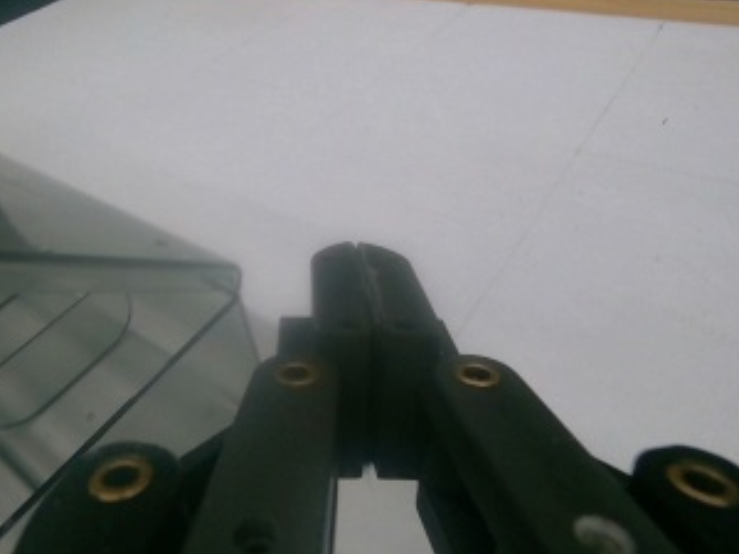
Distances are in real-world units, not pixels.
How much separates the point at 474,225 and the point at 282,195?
0.083 metres

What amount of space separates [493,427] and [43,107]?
370 mm

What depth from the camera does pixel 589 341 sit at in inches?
6.69

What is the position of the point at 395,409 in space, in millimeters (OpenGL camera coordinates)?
(4, -20, -80)

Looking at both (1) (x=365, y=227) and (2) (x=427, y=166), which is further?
(2) (x=427, y=166)

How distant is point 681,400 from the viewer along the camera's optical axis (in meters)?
0.154

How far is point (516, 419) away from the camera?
0.064m

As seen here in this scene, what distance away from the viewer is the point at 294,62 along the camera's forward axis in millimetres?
339

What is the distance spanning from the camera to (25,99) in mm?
341

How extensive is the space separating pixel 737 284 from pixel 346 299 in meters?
0.152

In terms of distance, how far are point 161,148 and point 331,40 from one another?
153 mm

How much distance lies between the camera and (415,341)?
7.9 centimetres

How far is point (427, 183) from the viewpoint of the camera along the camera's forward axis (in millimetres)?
234

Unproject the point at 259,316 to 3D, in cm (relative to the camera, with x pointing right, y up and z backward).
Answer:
(-3.8, -1.4, -18.3)

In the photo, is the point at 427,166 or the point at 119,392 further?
the point at 427,166

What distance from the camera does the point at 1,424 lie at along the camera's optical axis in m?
0.156

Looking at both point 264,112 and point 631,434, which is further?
point 264,112

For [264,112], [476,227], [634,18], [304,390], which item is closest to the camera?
[304,390]

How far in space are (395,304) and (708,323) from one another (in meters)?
0.129

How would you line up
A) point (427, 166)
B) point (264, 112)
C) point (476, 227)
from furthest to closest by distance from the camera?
point (264, 112) → point (427, 166) → point (476, 227)

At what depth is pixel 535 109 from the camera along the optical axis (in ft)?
0.892

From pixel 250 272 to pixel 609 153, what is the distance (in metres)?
0.161

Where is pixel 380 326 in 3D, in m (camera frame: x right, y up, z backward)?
(0.001, -0.007, -0.081)
